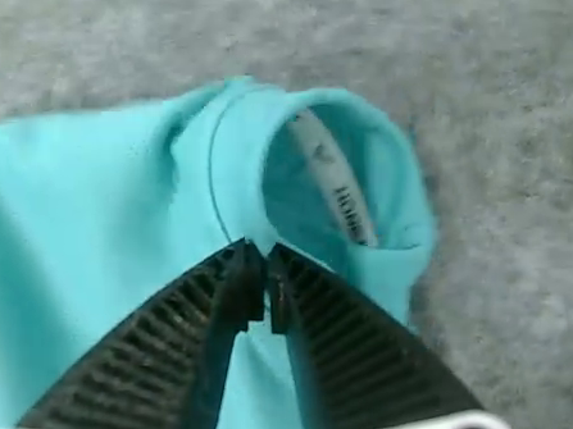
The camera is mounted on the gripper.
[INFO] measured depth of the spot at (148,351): 9.8 cm
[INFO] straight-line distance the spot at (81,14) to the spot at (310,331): 11.1 cm
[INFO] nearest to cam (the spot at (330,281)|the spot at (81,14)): the spot at (330,281)
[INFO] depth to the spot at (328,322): 10.6 cm
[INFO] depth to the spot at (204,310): 10.8 cm
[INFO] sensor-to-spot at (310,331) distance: 10.4 cm
